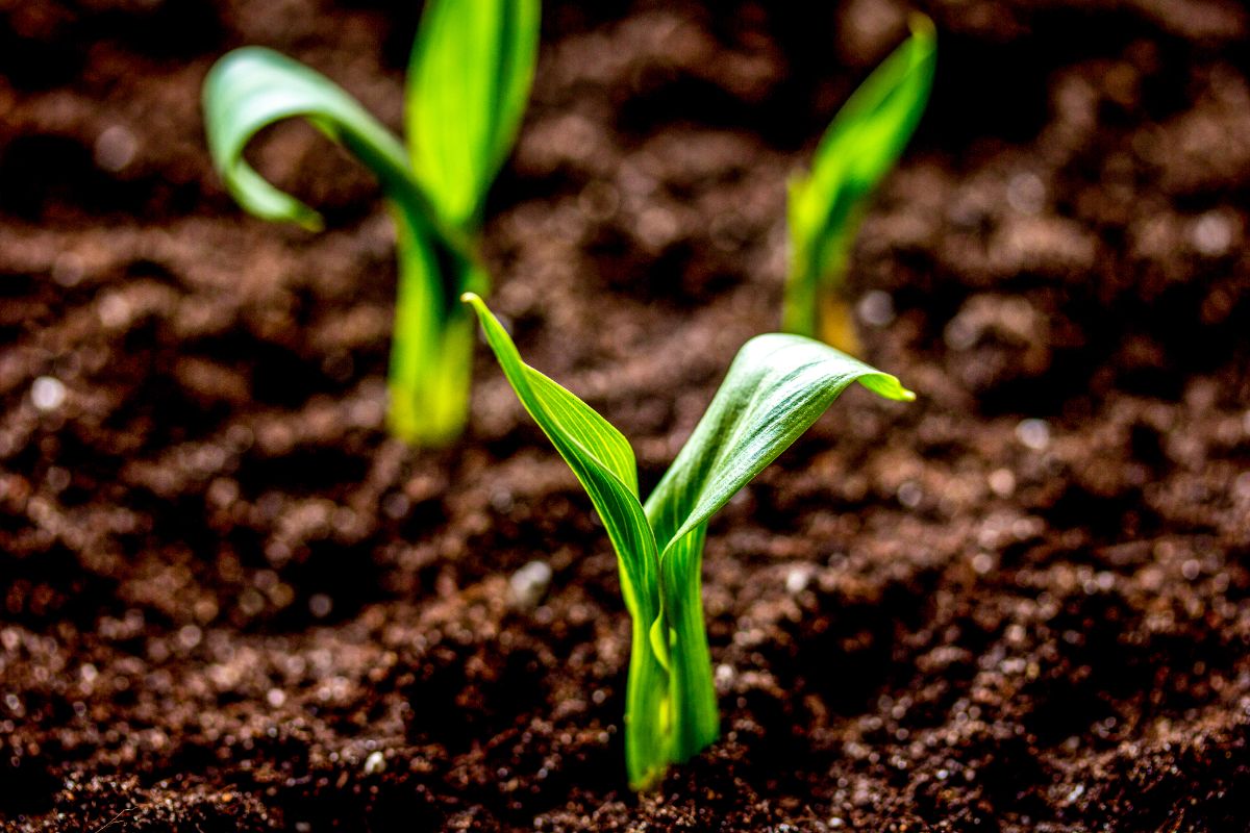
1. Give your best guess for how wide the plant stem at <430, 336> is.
1.3 cm
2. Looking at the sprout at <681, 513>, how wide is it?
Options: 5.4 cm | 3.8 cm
5.4 cm
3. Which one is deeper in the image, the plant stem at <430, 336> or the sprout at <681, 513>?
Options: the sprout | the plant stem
the plant stem
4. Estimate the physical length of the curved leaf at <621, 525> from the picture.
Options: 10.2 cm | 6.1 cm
6.1 cm
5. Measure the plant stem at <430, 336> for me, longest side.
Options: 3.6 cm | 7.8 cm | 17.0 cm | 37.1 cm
3.6 cm
